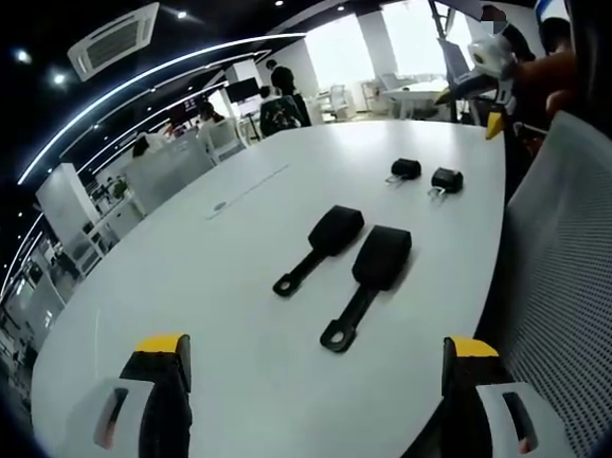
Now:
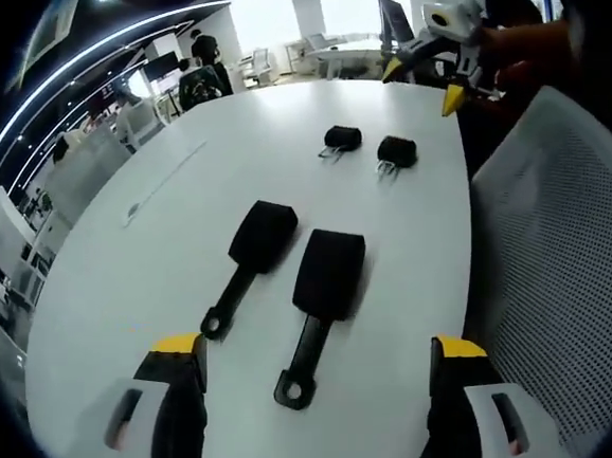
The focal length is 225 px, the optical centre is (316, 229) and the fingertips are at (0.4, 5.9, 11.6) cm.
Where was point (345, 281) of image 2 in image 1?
[393, 262]
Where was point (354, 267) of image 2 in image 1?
[401, 252]
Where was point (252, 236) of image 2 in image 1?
[327, 228]
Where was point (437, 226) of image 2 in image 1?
[471, 237]
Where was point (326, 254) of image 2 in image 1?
[381, 242]
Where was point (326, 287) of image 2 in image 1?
[378, 262]
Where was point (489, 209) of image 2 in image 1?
[518, 228]
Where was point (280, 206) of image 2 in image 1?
[351, 210]
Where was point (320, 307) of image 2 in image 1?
[371, 279]
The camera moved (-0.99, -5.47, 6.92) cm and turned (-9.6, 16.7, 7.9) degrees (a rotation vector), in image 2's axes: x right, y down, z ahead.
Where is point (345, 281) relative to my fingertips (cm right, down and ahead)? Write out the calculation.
Same point in image 1: (393, 262)
Lens distortion: small
Without the rotation = (393, 262) rotated by (9.6, -16.7, -7.9) degrees = (325, 217)
Disparity in y = 217 - 281 = -64 px
Pixels from centre = 217 - 229 = -12 px
Depth = (focal length * move down - pixels from centre * move ahead) / disparity = (225 * (-5.47) - (-12) * 6.92) / (-64) = (-1230.75 - (-83.04)) / (-64) = -1147.71 / (-64) = 17.9 cm
Right of the camera ≈ 2.4 cm
Down from the camera ≈ 4.3 cm
From the fingertips = (right, down, depth) - fingertips = (2.4, 4.3, 17.9) - (0.4, 5.9, 11.6) = (2.0, -1.6, 6.3) cm
Between the fingers? no
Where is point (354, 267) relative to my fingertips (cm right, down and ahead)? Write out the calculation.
Same point in image 1: (401, 252)
Lens distortion: small
Without the rotation = (401, 252) rotated by (9.6, -16.7, -7.9) degrees = (331, 207)
Disparity in y = 207 - 267 = -60 px
Pixels from centre = 207 - 229 = -22 px
Depth = (focal length * move down - pixels from centre * move ahead) / disparity = (225 * (-5.47) - (-22) * 6.92) / (-60) = (-1230.75 - (-152.24)) / (-60) = -1078.51 / (-60) = 18.0 cm
Right of the camera = (x - centre x) * depth / focal length = (354 - 316) * 18.0 / 225 = 3.0 cm
Down from the camera = (y - centre y) * depth / focal length = (267 - 229) * 18.0 / 225 = 3.0 cm
From the fingertips = (right, down, depth) - fingertips = (3.0, 3.0, 18.0) - (0.4, 5.9, 11.6) = (2.6, -2.9, 6.4) cm
Between the fingers? no
